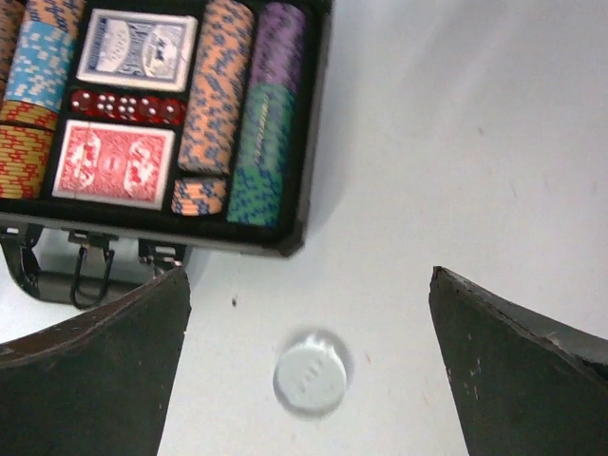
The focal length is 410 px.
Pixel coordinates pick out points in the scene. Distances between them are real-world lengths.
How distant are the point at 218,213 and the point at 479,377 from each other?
0.785 feet

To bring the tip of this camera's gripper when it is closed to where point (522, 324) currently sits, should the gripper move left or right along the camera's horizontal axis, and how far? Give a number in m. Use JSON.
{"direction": "right", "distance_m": 0.047}

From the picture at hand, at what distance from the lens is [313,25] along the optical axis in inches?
12.62

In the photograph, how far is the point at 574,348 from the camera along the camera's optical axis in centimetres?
7.6

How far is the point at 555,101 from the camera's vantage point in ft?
1.141

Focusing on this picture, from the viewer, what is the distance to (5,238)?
30.8 centimetres

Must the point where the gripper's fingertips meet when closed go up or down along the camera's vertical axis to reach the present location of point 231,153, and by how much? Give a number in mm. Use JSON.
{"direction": "up", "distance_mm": 76}

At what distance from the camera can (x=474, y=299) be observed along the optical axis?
0.109m

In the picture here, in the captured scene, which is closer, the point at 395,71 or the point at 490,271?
the point at 490,271

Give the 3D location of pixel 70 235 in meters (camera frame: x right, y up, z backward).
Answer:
(-0.170, -0.005, -0.298)

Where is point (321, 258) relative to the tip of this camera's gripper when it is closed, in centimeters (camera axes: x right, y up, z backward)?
(1.3, -0.8, -18.6)

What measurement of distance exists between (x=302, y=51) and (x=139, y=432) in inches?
11.46

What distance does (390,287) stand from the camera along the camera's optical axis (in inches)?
12.98

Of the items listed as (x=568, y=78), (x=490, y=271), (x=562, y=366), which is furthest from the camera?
(x=568, y=78)

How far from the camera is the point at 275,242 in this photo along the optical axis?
0.294m

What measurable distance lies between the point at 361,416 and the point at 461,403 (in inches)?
8.60

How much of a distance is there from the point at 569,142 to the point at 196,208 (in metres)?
0.313

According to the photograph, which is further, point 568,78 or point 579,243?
point 568,78

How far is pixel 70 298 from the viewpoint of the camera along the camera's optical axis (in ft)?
1.023

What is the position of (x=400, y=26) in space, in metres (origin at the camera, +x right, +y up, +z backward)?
(0.087, 0.181, -0.364)

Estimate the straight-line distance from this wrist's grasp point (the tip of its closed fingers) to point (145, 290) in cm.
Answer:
5.7

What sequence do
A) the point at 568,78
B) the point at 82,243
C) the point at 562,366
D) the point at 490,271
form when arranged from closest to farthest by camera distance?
the point at 562,366, the point at 82,243, the point at 490,271, the point at 568,78

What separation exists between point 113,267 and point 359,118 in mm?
237

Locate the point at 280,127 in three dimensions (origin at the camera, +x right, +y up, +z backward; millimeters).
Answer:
(-17, 75, -307)

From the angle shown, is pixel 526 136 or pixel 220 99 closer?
pixel 220 99

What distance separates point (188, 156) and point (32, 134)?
0.128 metres

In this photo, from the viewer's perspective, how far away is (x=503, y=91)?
1.151ft
